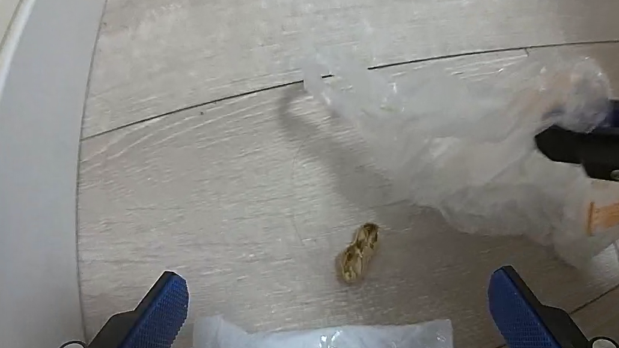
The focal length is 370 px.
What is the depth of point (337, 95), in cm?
20.6
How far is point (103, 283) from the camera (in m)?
0.163
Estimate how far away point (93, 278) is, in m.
0.164
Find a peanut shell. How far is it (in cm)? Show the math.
Pixel: (357, 253)
Endpoints: (342, 281), (373, 223)
Size in the image = sqrt((373 - 342)**2 + (281 - 223)**2) = 66 px
Physical size ~ 3.1 cm
Distance from the camera = focal length * physical size / size in the image = 370 * 3.1 / 66 = 17.4 cm
